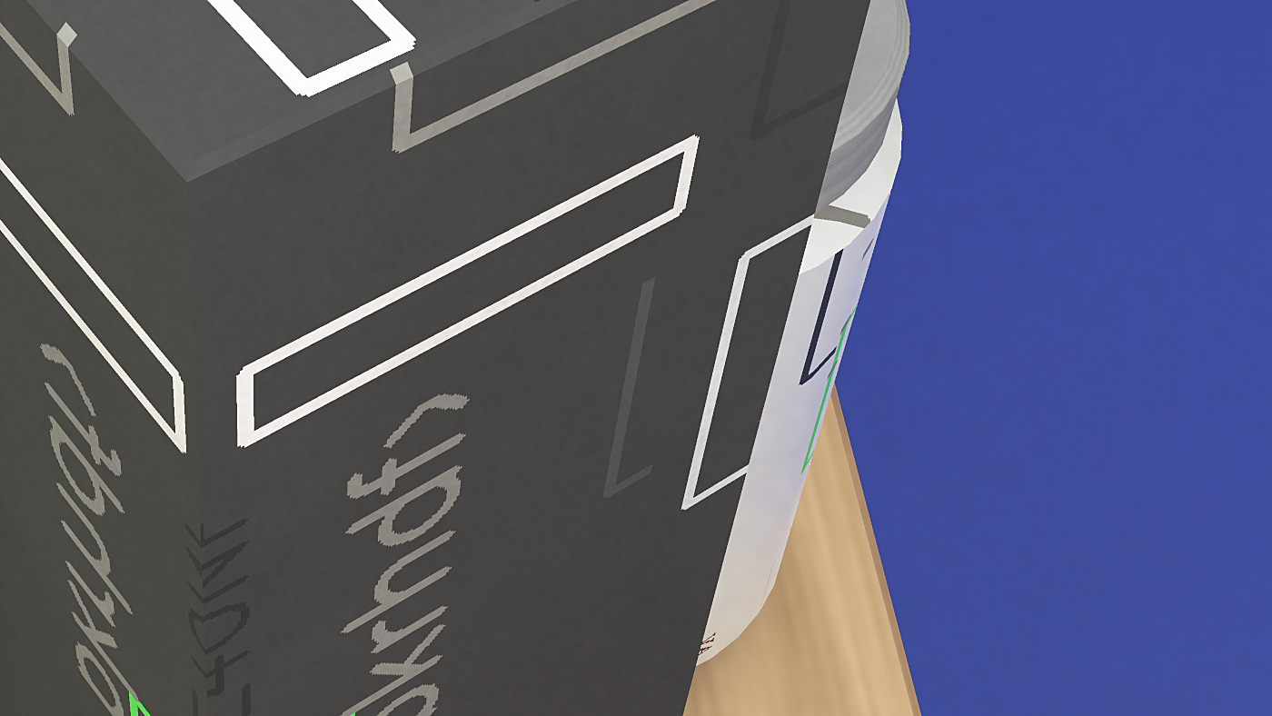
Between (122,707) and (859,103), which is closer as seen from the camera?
(122,707)

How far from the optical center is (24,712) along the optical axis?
10.91 inches

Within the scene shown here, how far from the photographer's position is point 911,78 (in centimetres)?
138.0

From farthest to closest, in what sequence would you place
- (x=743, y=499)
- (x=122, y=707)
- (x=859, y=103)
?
(x=743, y=499), (x=859, y=103), (x=122, y=707)

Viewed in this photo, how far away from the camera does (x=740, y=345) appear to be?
9.31 inches

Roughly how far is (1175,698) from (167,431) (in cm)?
100.5

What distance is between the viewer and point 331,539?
209 mm

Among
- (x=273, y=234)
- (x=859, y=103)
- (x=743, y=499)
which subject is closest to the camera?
(x=273, y=234)

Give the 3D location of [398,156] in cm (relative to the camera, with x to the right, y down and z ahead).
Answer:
(-1.7, -1.5, 17.6)

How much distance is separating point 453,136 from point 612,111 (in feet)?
0.06

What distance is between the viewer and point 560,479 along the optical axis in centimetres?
23.0

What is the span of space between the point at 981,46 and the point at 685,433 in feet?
3.92

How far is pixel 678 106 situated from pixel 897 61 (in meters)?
0.10

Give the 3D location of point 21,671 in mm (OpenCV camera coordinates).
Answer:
(-69, 35, 268)

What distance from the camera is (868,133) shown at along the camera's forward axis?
0.29 meters

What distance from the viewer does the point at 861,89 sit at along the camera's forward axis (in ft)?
0.96

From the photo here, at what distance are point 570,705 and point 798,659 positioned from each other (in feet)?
0.37

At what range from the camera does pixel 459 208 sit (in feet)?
0.61

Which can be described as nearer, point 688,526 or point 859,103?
point 688,526

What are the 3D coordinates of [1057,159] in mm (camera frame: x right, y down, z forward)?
(237, -112, 1353)

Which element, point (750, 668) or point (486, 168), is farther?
point (750, 668)

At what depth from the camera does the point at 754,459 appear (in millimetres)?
330

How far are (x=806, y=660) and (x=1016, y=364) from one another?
0.89m
